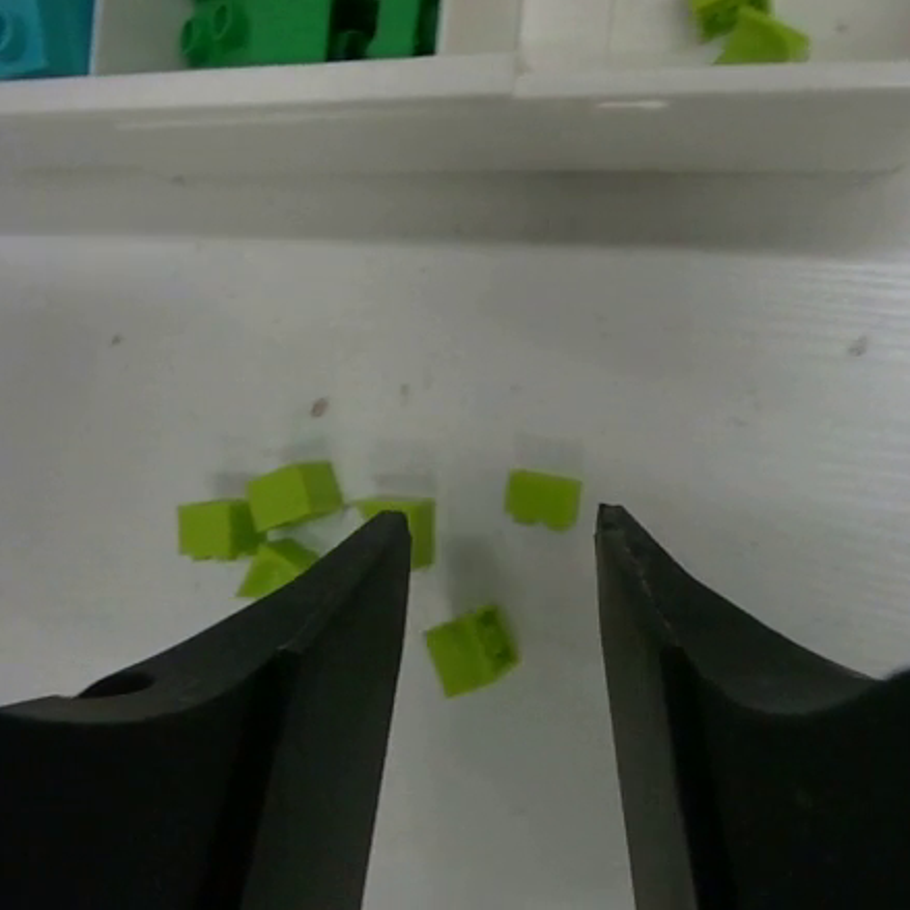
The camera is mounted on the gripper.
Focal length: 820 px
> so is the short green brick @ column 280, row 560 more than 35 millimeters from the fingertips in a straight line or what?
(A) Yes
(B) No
A
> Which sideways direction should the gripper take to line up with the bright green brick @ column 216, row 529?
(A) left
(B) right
A
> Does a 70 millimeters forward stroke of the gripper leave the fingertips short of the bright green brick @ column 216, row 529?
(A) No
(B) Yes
A
